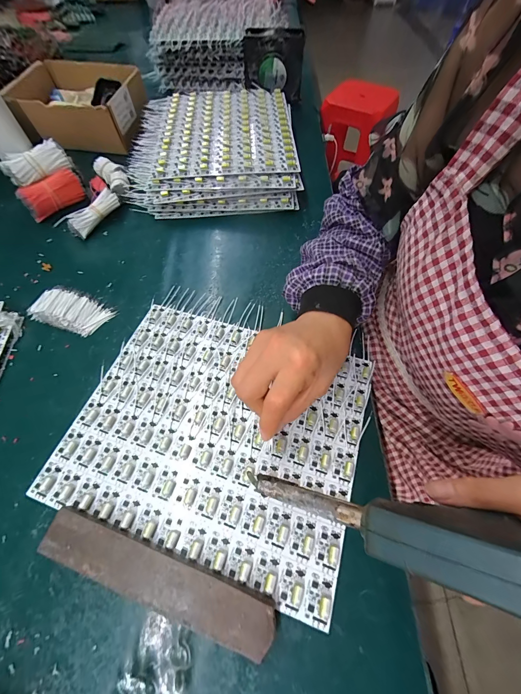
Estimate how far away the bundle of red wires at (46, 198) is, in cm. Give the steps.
Opposite edges: (24, 205), (79, 178)
Physical span ≈ 10.4 cm
Span in the image = sqrt((79 - 24)^2 + (205 - 178)^2) = 61 px
Focal length ≈ 280 px
Distance from the camera = focal length * physical span / span in the image = 280 * 10.4 / 61 = 47.7 cm
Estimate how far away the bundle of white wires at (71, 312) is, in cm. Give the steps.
Opposite edges: (27, 310), (115, 314)
Physical span ≈ 11.8 cm
Span in the image = sqrt((115 - 27)^2 + (314 - 310)^2) = 88 px
Distance from the camera = focal length * physical span / span in the image = 280 * 11.8 / 88 = 37.5 cm
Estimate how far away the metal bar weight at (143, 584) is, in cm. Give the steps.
Opposite edges: (51, 524), (275, 636)
Physical span ≈ 20.3 cm
Span in the image = sqrt((275 - 51)^2 + (636 - 524)^2) = 250 px
Distance from the camera = focal length * physical span / span in the image = 280 * 20.3 / 250 = 22.7 cm
